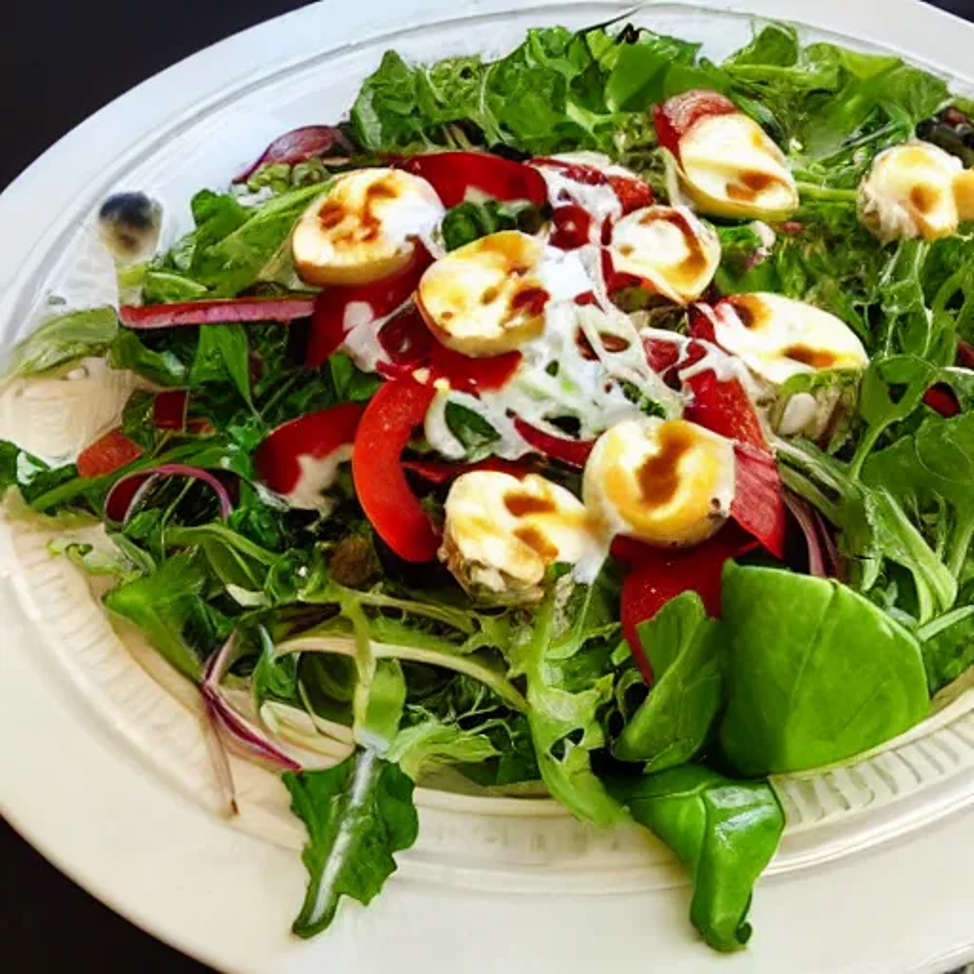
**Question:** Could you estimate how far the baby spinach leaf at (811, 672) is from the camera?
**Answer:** 46.1 cm

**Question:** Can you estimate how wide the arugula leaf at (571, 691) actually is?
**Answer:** 2.1 cm

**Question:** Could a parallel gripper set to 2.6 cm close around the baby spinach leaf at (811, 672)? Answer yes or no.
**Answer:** no

